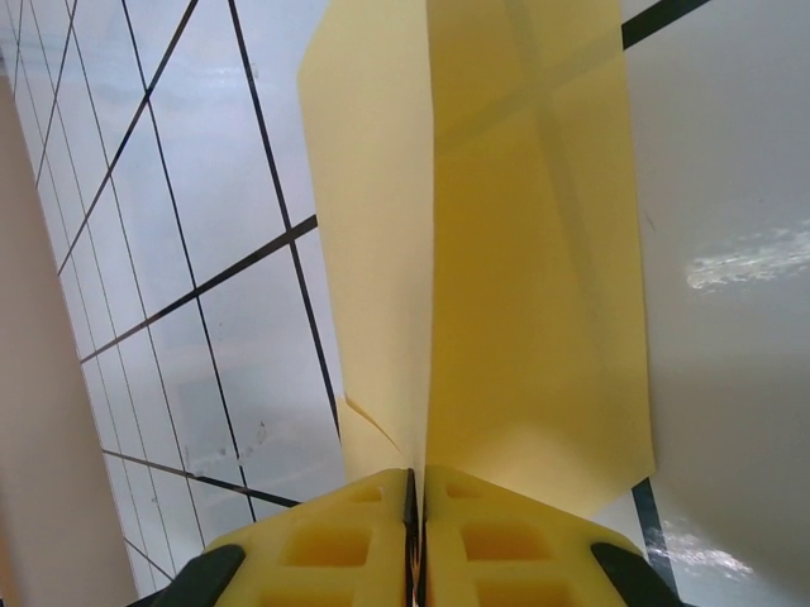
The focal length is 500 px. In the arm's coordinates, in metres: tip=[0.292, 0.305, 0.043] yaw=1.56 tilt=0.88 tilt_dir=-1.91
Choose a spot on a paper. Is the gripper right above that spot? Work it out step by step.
Paper: pixel (468, 120)
Spot straight below the gripper: (507, 445)
Gap right in the image ≈ -0.011 m
Gap up in the image ≈ 0.069 m
Image right, in the arm's axes = (cos(yaw), sin(yaw)) = (cos(1.56), sin(1.56)) = (0.011, 1.000)
Image up, in the arm's axes = (-sin(yaw), cos(yaw)) = (-1.000, 0.011)
Move = gap right · image right + gap up · image up = -0.011 · (0.011, 1.000) + 0.069 · (-1.000, 0.011) = (-0.069, -0.010) m
Target = tip + move = (0.292, 0.305) + (-0.069, -0.010) = (0.223, 0.295) m
Length of the move = √((-0.069)² + (-0.010)²) = 0.070 m
Lined up (within 0.02 m)? 0.070 ≥ 0.02, so no
